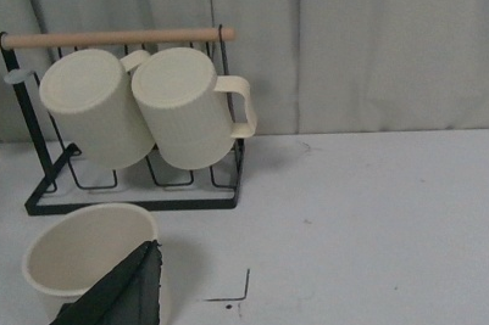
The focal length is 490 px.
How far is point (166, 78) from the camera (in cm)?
43.0
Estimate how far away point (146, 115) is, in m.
0.430
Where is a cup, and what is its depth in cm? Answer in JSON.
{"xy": [178, 87], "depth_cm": 42.5}
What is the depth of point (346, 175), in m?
0.564
